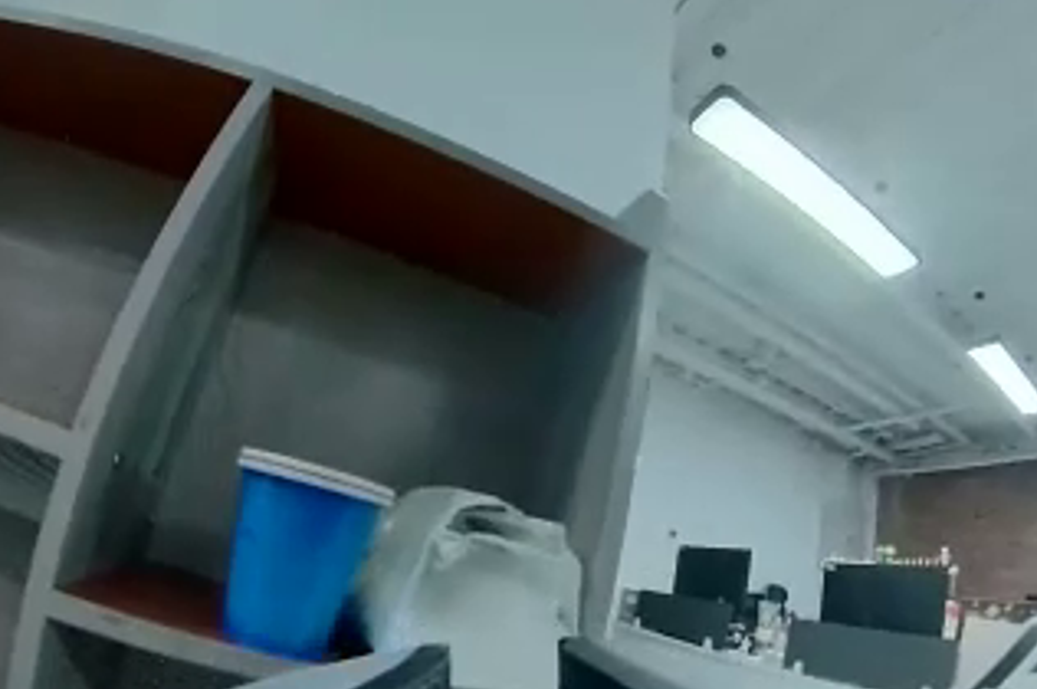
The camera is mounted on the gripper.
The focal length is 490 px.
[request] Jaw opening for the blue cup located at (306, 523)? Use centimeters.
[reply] Maybe 5.5 cm.
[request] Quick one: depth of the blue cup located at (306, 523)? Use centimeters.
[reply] Its depth is about 19.9 cm.
